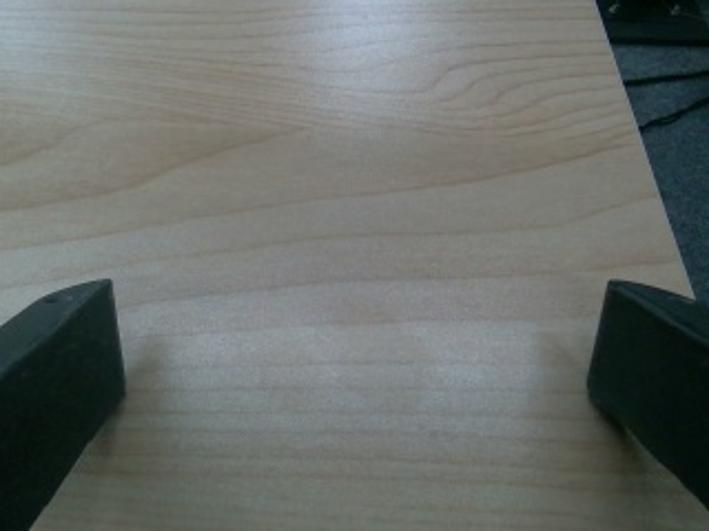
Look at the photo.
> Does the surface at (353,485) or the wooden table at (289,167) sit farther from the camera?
The wooden table at (289,167).
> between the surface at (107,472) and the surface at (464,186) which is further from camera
The surface at (464,186).
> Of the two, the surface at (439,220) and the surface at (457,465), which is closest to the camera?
The surface at (457,465).
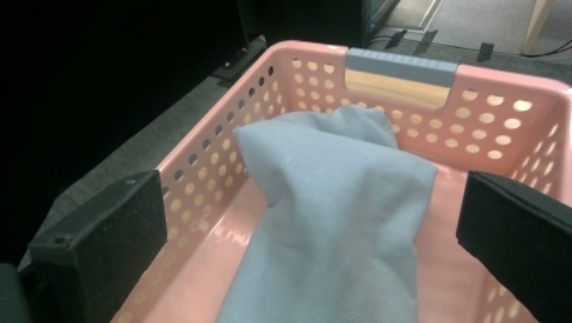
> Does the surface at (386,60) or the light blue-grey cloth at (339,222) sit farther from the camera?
The surface at (386,60).
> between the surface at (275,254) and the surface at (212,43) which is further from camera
The surface at (212,43).
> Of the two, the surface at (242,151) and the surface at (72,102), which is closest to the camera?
The surface at (242,151).
